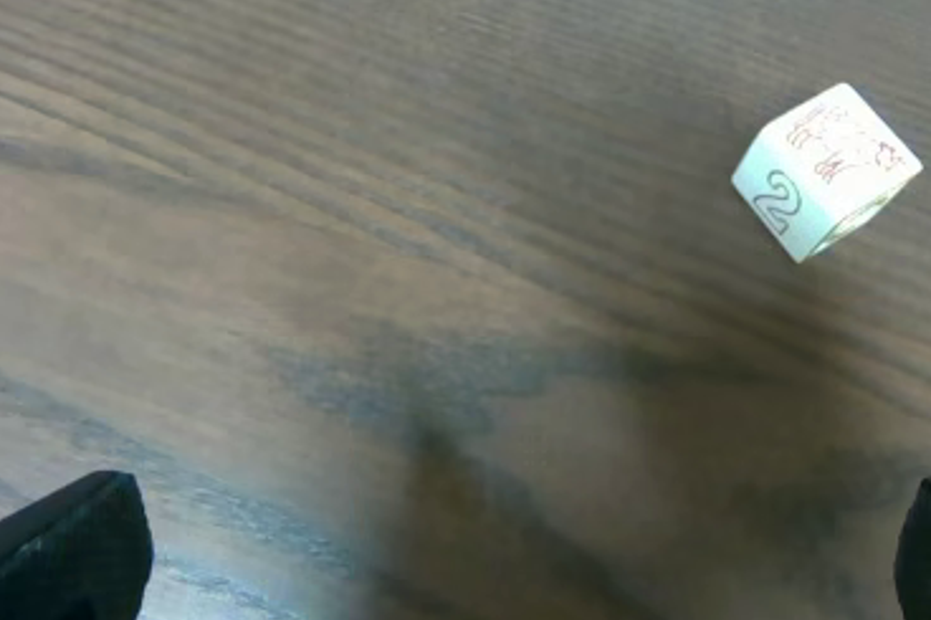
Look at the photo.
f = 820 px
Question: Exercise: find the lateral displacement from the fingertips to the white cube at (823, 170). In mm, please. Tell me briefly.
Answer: About 77 millimetres to the right.

